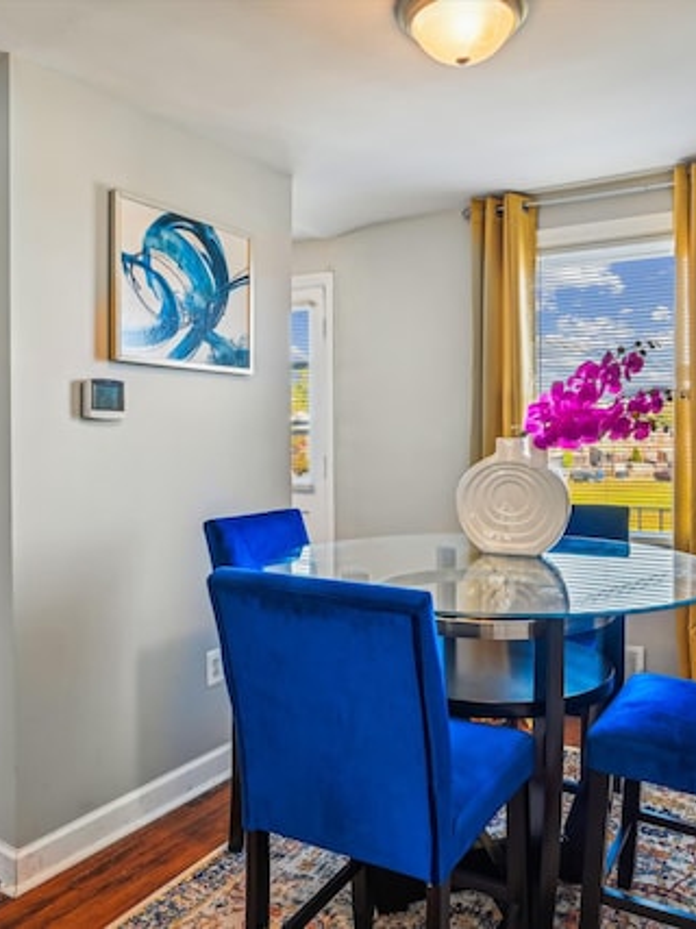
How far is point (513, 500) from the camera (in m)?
2.260
